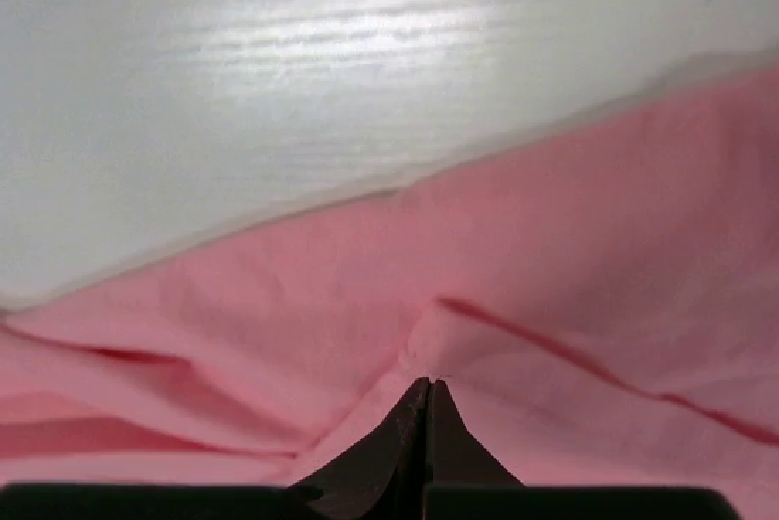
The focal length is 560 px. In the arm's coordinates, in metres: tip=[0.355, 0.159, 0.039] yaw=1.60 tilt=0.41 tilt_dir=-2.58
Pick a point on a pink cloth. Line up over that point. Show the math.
Pink cloth: pixel (645, 296)
Going straight down, the gripper lands at: (441, 365)
Error right in the image: about 0.053 m
Error up in the image: about 0.025 m
Image right, in the arm's axes = (cos(yaw), sin(yaw)) = (cos(1.60), sin(1.60)) = (-0.029, 1.000)
Image up, in the arm's axes = (-sin(yaw), cos(yaw)) = (-1.000, -0.029)
Move = error right * image right + error up * image up = 0.053 * (-0.029, 1.000) + 0.025 * (-1.000, -0.029) = (-0.027, 0.052) m
Target = tip + move = (0.355, 0.159) + (-0.027, 0.052) = (0.328, 0.211) m
Length of the move = sqrt((-0.027)^2 + 0.052^2) = 0.059 m
Lined up before the move (within 0.02 m)? 0.059 >= 0.02, so no
